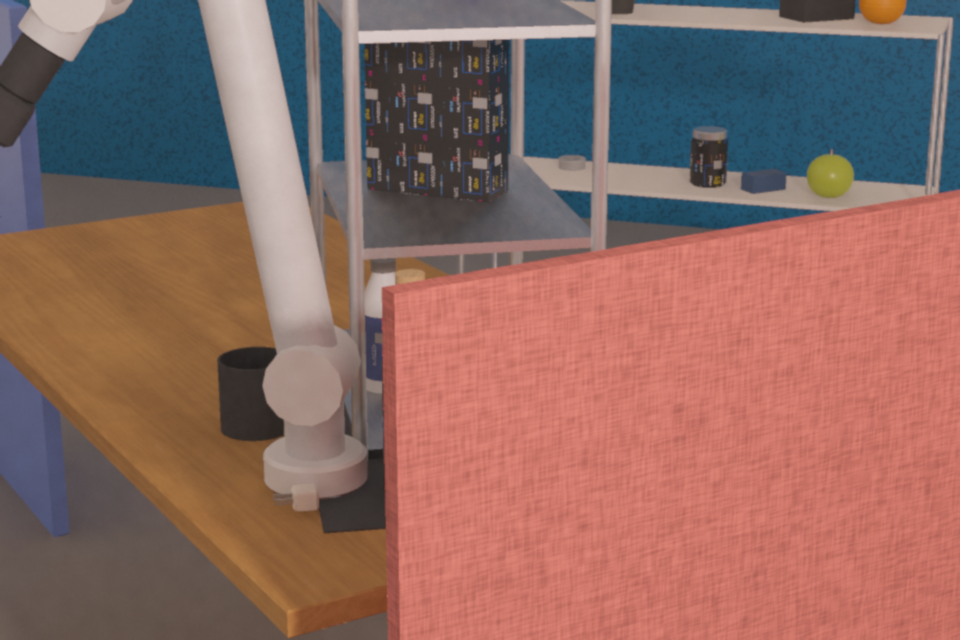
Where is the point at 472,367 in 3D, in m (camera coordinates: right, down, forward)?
(-0.006, 0.035, 1.265)

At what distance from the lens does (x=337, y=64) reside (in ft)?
18.273

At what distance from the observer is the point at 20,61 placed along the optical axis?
5.621 ft

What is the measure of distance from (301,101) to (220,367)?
3.846m

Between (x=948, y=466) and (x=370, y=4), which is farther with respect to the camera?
(x=370, y=4)

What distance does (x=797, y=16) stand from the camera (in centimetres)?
302.1

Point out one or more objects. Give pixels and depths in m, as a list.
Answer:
- charger (300, 498): 1.709 m
- mug (246, 395): 1.885 m

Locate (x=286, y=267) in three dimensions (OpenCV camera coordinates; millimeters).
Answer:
(-191, -52, 1692)

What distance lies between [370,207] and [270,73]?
0.320m

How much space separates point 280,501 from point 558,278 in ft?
1.779

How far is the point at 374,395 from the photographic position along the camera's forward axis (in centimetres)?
200.1

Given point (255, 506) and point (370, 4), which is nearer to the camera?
point (255, 506)

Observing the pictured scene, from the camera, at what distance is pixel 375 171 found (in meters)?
2.010

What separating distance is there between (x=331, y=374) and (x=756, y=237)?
1.674 feet

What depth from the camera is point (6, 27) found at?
9.585 feet

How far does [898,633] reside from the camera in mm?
1597

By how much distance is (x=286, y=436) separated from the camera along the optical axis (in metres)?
1.762
